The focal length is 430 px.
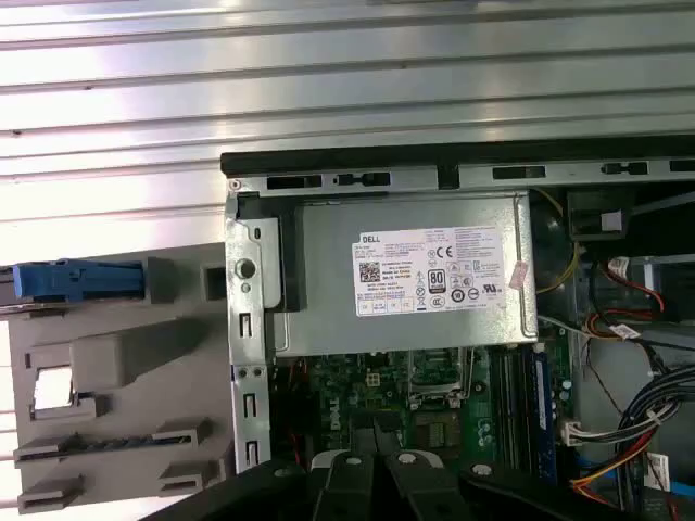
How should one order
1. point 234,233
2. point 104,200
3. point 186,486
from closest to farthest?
point 234,233, point 186,486, point 104,200

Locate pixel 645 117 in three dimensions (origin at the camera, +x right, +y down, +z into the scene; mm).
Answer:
(278, -137, 394)

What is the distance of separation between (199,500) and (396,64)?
386 millimetres

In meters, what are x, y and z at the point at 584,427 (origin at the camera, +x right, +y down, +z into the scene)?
(0.204, 0.138, 0.364)

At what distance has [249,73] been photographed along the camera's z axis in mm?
386

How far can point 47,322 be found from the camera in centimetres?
36.3

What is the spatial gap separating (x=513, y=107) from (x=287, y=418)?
1.092ft

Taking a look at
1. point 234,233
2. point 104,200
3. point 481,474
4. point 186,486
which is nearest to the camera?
point 481,474

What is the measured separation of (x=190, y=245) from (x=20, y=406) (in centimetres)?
19.6

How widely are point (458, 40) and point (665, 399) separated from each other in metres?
0.339

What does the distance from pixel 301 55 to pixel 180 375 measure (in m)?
0.301

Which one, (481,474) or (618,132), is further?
(618,132)

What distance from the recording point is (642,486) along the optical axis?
0.309 m

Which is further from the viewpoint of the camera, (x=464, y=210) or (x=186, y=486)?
(x=186, y=486)

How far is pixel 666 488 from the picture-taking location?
1.021ft

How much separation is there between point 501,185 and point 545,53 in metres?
0.261

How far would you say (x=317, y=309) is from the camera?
0.716 ft

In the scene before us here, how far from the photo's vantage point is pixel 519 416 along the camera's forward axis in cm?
35.3

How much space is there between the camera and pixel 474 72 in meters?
0.391

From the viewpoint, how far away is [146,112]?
382mm

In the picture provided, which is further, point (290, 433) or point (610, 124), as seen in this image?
point (610, 124)

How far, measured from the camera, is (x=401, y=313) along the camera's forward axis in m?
0.219

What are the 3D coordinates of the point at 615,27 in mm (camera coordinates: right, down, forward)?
(252, -222, 397)
